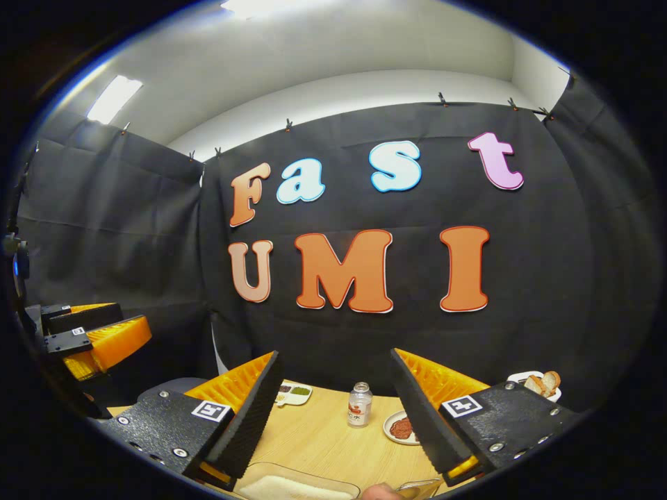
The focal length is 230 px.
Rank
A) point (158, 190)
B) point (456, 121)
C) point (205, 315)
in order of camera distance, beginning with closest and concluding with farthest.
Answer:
1. point (456, 121)
2. point (158, 190)
3. point (205, 315)

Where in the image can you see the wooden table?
(322, 434)

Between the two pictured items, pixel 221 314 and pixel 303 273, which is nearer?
pixel 303 273

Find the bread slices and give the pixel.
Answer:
(538,382)

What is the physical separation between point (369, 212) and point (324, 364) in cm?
67.2

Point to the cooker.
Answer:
(173,385)

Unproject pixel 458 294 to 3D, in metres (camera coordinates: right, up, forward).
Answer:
(0.393, -0.158, 0.610)

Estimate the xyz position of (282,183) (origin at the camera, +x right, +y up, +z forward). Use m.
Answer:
(-0.218, 0.324, 0.902)

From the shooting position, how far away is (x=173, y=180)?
908 millimetres

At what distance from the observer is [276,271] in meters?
0.878

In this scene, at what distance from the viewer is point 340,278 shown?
2.514ft

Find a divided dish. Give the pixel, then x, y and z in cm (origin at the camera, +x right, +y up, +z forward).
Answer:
[294, 394], at (-13.9, -59.2, 63.9)

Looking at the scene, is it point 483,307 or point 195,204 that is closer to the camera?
point 483,307

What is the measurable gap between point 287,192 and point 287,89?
0.967m

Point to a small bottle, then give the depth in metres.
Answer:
(360,404), 0.438 metres

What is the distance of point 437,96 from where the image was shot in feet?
2.415

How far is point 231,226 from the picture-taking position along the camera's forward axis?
99.8cm

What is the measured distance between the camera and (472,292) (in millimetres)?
591

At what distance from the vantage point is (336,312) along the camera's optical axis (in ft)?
2.506

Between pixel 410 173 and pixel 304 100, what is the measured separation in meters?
0.859

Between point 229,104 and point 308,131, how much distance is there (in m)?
1.131

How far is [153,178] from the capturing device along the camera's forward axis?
0.817 meters
